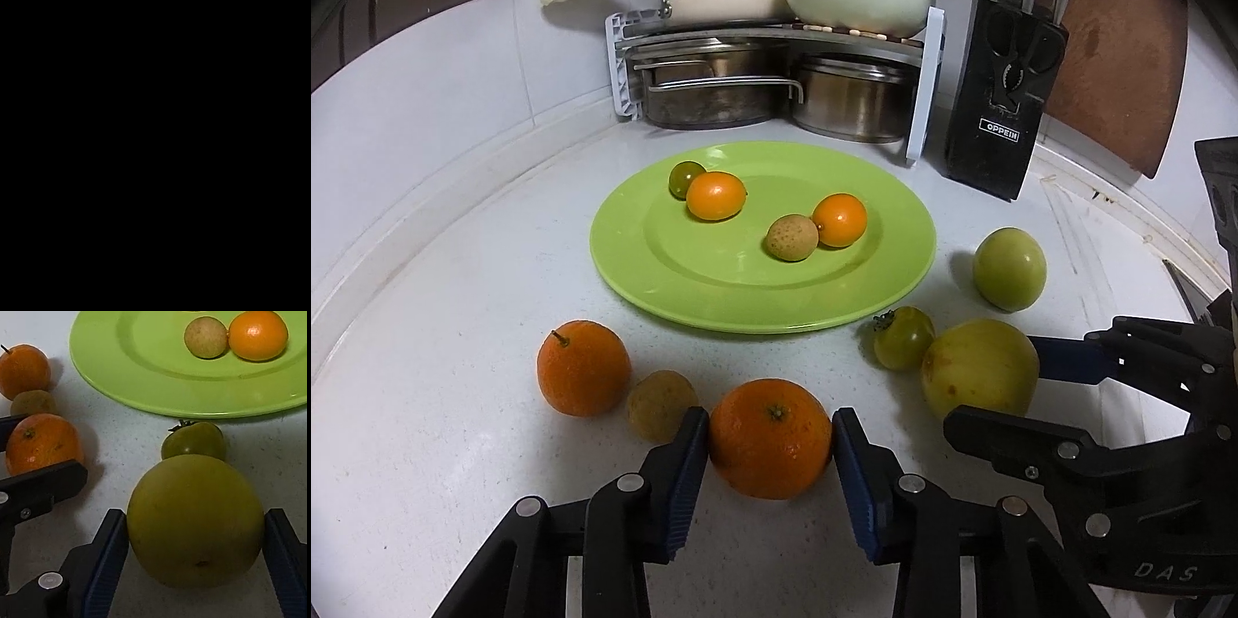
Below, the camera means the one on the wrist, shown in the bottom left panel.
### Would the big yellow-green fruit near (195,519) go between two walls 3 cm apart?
nope

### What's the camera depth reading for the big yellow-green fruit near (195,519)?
9.9 cm

